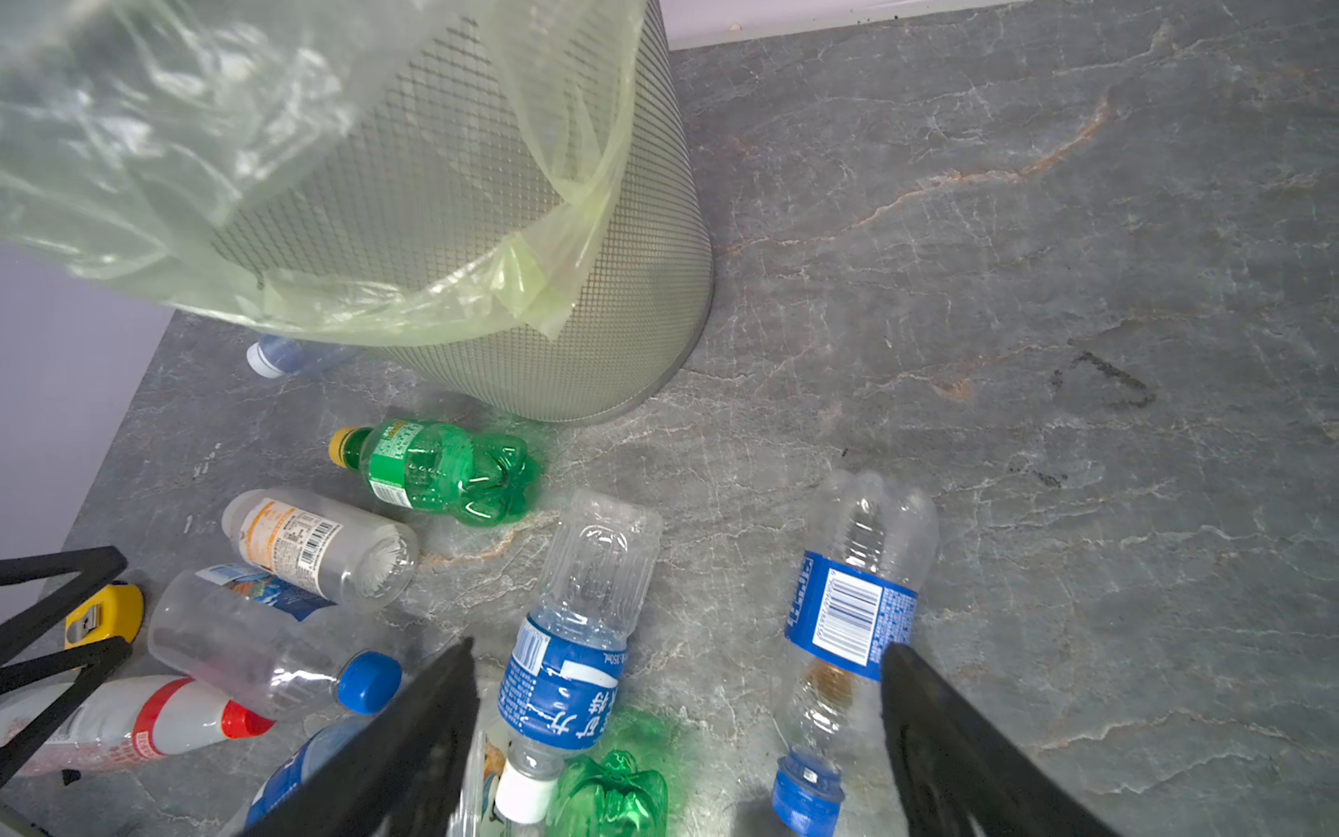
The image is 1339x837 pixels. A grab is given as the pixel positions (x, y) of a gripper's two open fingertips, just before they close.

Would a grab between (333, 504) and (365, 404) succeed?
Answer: No

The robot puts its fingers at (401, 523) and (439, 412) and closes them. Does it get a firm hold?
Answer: Yes

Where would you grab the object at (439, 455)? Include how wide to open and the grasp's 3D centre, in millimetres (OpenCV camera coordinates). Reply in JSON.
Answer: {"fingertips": [[407, 525], [443, 411]], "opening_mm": 79, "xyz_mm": [-184, 43, 343]}

